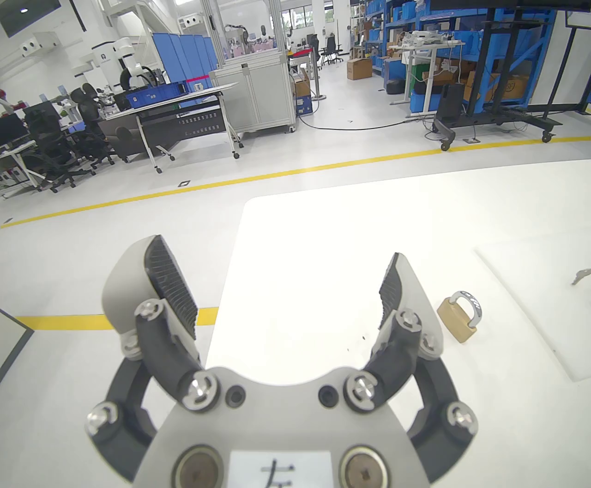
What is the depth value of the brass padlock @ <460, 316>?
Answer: approximately 0.24 metres
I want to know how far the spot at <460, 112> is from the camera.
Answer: approximately 1.90 metres
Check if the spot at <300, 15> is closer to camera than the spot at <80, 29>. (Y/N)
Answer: N
